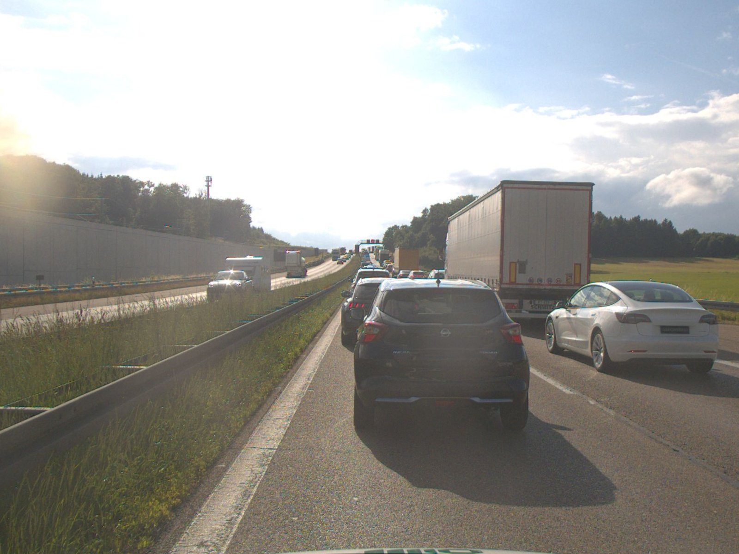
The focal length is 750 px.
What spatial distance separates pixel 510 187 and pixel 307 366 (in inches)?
411

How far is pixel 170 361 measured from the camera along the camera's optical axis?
6816 millimetres

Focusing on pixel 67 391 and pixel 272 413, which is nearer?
pixel 67 391

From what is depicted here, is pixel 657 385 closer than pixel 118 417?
No

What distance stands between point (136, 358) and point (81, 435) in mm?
2179

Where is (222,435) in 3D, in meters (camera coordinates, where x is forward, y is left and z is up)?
(6.52, 1.28, -1.32)

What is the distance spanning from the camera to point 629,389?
10.2 metres

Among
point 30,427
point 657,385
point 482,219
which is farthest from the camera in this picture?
point 482,219

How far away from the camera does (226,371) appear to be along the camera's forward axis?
8404 mm

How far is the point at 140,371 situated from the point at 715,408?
256 inches

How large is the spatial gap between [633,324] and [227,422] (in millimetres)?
6897

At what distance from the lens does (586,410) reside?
850 centimetres

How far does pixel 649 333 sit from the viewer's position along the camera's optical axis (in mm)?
11424

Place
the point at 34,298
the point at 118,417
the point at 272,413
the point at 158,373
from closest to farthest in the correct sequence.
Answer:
the point at 118,417
the point at 158,373
the point at 272,413
the point at 34,298

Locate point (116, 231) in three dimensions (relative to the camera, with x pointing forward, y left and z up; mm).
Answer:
(74198, 24991, 4338)

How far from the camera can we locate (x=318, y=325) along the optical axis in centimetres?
1998

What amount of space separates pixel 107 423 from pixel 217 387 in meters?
2.59

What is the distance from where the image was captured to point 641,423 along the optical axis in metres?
7.79

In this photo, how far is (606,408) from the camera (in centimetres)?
866

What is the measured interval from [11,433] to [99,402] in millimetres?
1213

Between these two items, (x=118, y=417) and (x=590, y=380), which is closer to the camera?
(x=118, y=417)

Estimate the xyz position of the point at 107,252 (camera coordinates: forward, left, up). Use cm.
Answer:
(7135, 2491, 220)

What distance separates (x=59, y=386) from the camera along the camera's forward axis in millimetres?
5149
